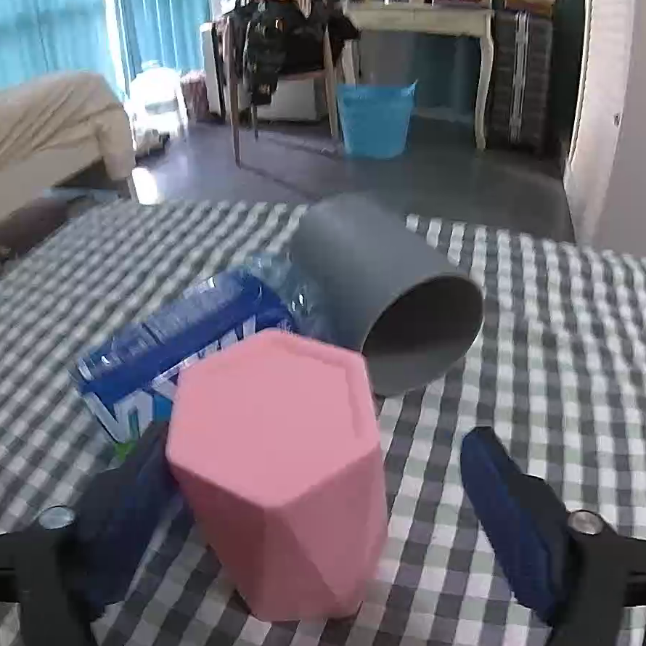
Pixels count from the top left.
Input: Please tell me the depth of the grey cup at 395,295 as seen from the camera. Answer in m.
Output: About 0.176 m.
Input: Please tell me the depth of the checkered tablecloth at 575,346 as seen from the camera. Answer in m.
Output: About 0.233 m.
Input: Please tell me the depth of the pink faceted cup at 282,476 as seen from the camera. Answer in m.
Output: About 0.084 m.
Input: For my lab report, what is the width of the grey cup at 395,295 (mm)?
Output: About 59 mm across.
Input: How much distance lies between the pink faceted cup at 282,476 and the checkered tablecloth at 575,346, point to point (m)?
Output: Best guess: 0.218 m.
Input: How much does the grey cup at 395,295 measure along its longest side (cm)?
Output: I'd put the grey cup at 395,295 at 11.5 cm.
